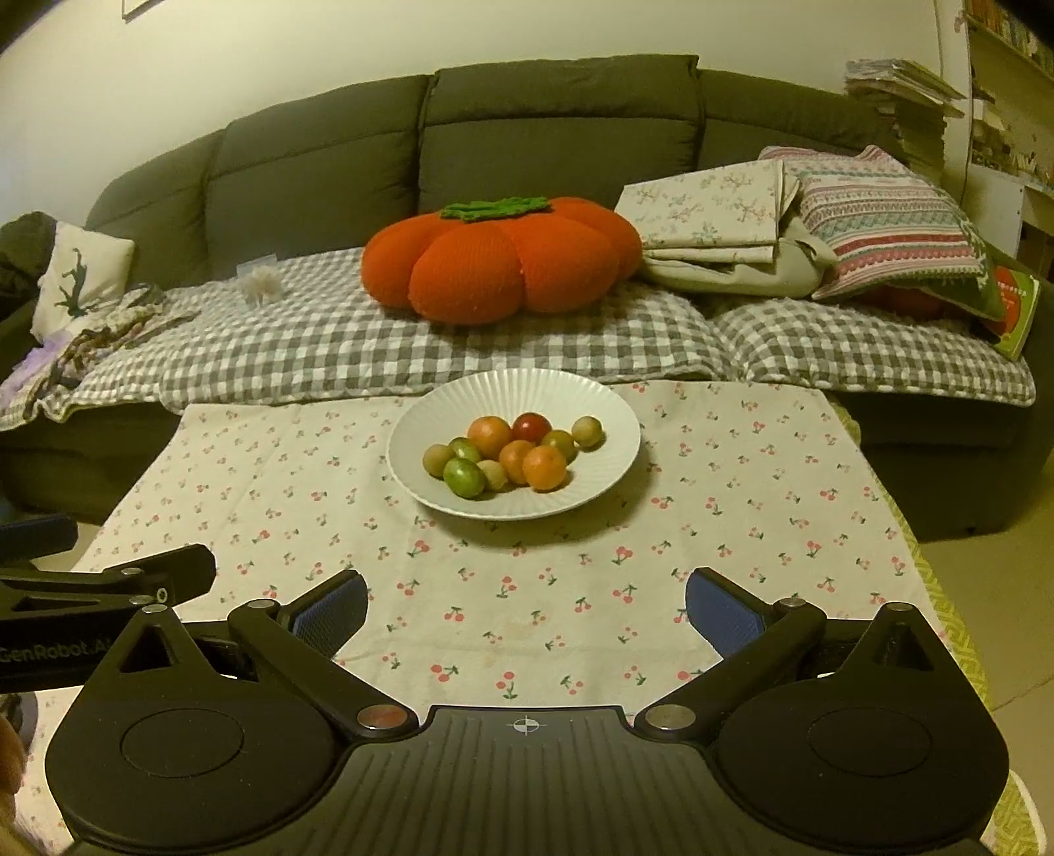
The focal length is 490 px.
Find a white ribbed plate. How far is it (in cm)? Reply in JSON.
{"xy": [506, 394], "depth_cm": 48.6}
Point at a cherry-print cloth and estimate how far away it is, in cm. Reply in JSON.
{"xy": [748, 479], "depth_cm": 40.0}
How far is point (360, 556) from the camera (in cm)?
35.9
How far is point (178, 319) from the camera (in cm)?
77.3
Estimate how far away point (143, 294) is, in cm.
83.1
